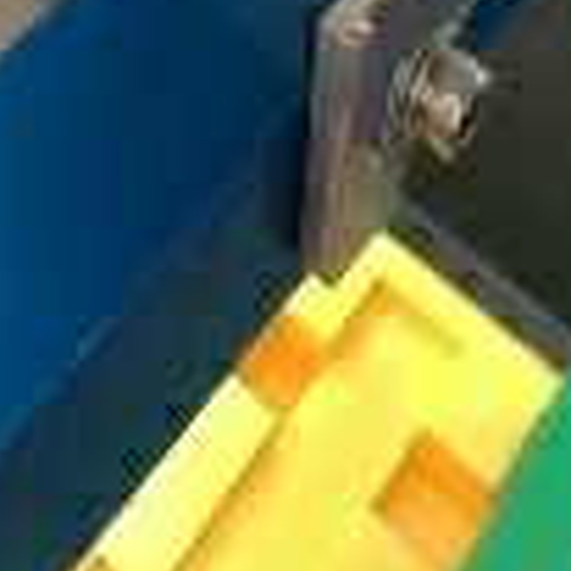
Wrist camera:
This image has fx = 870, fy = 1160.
range to the spot at (174, 207) (inches)	4.8
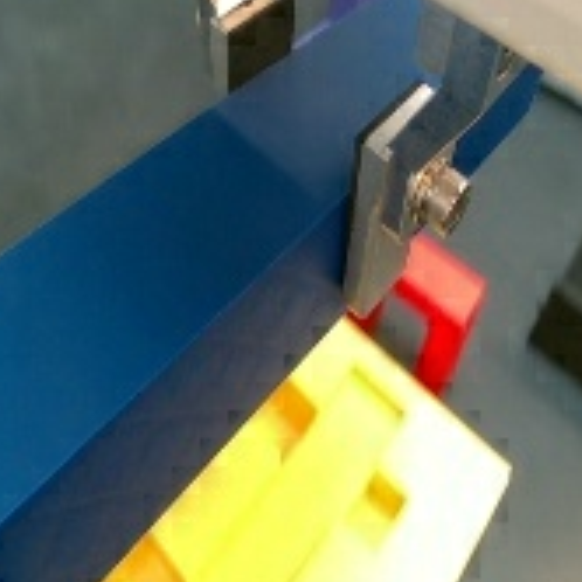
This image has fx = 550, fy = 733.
range to the spot at (92, 397) (inches)	3.4
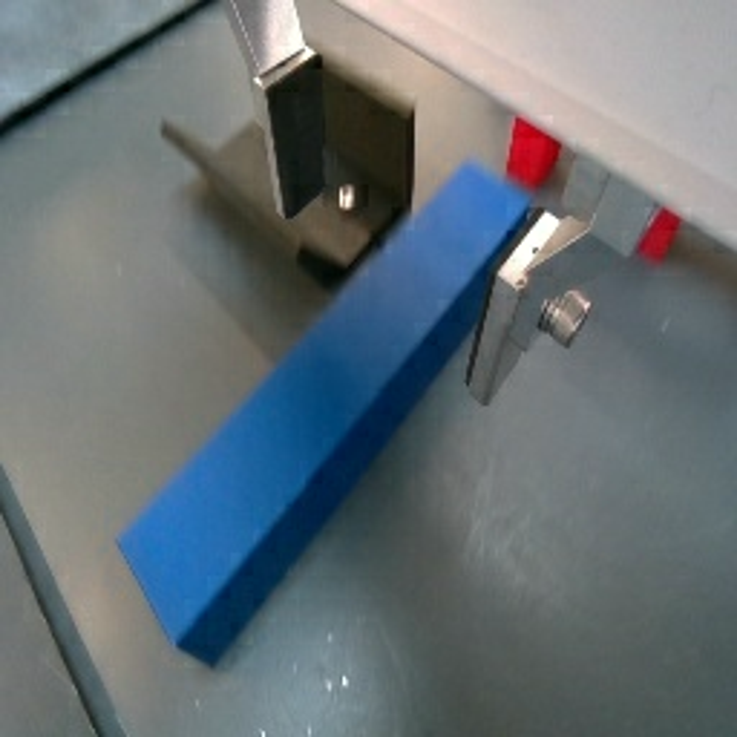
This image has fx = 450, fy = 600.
range to the spot at (637, 652) (inches)	6.3
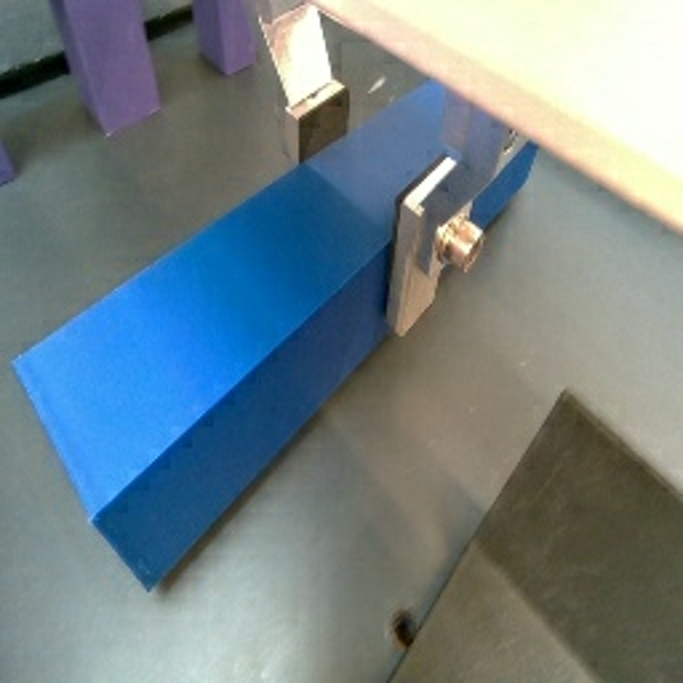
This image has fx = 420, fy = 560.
range to the spot at (126, 612) (inches)	4.3
